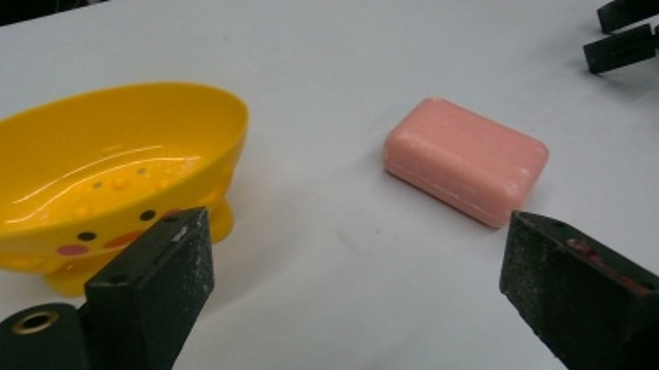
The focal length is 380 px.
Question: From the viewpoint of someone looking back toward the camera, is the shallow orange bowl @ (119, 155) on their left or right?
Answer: Right

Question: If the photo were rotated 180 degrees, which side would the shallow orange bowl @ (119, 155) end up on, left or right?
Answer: Right

